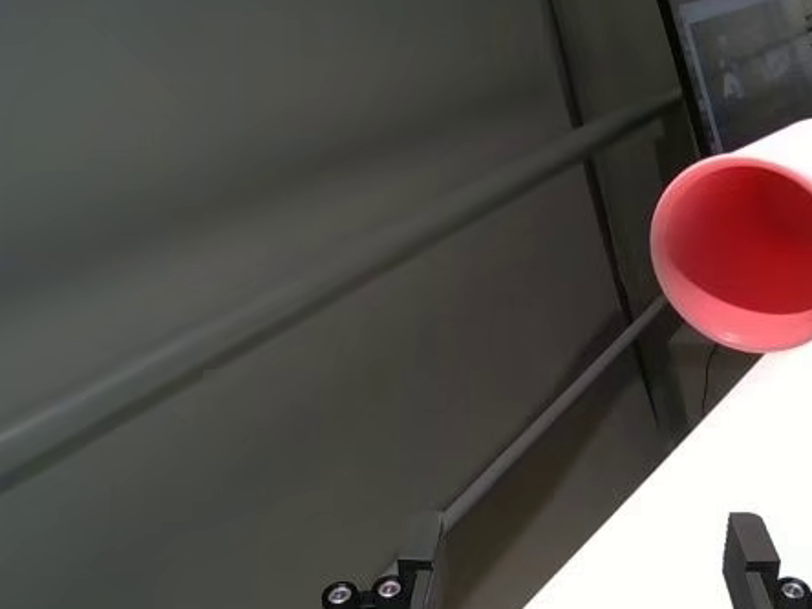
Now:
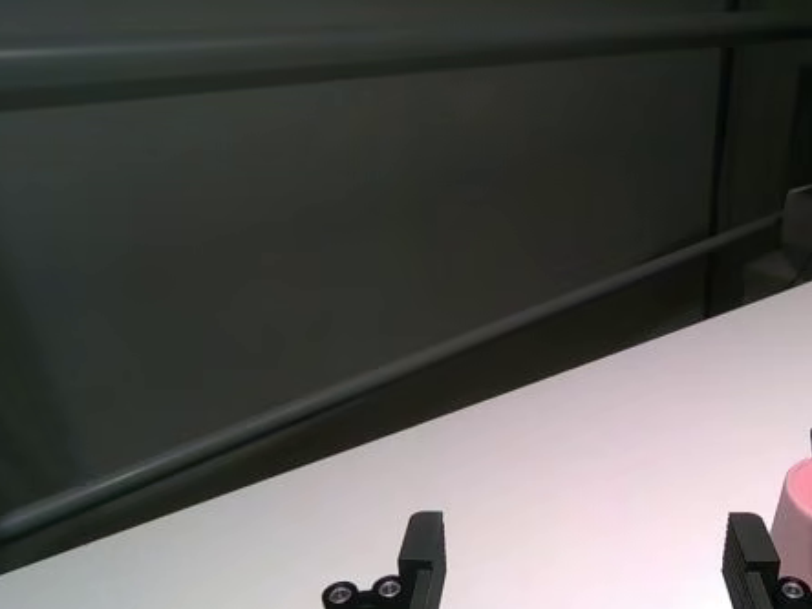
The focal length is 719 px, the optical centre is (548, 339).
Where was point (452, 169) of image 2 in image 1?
[368, 358]
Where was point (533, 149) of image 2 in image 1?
[437, 307]
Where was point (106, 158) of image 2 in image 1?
[24, 499]
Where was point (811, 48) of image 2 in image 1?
[657, 124]
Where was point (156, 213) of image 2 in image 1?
[91, 529]
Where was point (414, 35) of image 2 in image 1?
[298, 285]
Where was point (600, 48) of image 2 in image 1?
[473, 216]
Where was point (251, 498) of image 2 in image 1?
out of view
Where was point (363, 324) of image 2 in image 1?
[329, 540]
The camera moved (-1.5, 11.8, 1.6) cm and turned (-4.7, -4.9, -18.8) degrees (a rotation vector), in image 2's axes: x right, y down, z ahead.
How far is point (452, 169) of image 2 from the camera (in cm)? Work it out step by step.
Same point in image 1: (368, 358)
Lens distortion: small
Without the rotation = (368, 358) rotated by (4.7, 4.9, 18.8) degrees = (443, 252)
Disparity in y = 252 - 169 = 83 px
Pixels from centre = 252 - 339 = -87 px
Depth = (focal length · move down - pixels from centre · move ahead) / disparity = (719 · 11.8 - (-87) · 1.6) / 83 = (8484.2 - (-139.2)) / 83 = 8623.4 / 83 = 103.9 cm
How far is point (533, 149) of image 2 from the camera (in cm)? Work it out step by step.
Same point in image 1: (437, 307)
Lens distortion: small
Without the rotation = (437, 307) rotated by (4.7, 4.9, 18.8) degrees = (523, 225)
Disparity in y = 225 - 149 = 76 px
Pixels from centre = 225 - 339 = -114 px
Depth = (focal length · move down - pixels from centre · move ahead) / disparity = (719 · 11.8 - (-114) · 1.6) / 76 = (8484.2 - (-182.4)) / 76 = 8666.6 / 76 = 114.0 cm
